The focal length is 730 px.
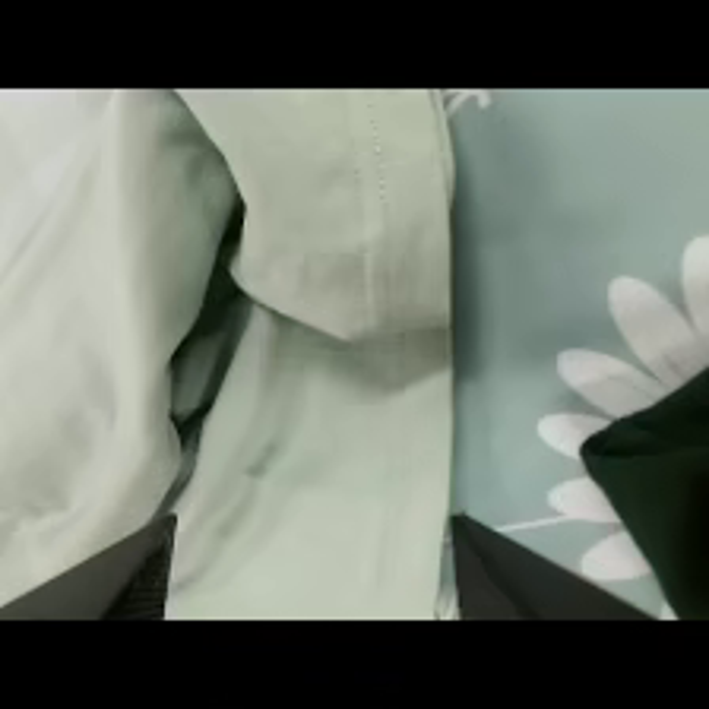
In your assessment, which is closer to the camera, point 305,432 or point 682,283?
point 682,283

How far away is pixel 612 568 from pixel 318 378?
10.9 cm

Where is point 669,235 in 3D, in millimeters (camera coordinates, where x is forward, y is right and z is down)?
(177, 88, -38)

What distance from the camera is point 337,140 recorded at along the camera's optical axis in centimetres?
20.3

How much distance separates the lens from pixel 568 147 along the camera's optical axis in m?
0.18

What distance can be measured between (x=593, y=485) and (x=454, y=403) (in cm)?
4.6

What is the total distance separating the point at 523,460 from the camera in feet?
0.71

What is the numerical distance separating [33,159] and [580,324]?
21.5cm

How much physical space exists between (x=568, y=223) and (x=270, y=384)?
11.4cm

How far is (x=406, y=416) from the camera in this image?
0.771 feet

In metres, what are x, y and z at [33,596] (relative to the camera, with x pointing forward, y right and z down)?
(0.141, -0.053, 0.039)

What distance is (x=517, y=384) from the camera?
0.694 ft

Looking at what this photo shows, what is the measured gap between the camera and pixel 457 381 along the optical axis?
22.2 cm

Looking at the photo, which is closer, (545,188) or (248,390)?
(545,188)

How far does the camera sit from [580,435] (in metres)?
0.20

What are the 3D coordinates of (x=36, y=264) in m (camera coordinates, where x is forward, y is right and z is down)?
(0.304, -0.114, -0.054)

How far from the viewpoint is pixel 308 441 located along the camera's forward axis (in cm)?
26.0

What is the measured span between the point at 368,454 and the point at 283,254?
0.08 m

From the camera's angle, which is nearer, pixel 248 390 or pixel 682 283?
pixel 682 283

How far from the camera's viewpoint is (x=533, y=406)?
211 millimetres

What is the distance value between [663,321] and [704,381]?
0.70 inches
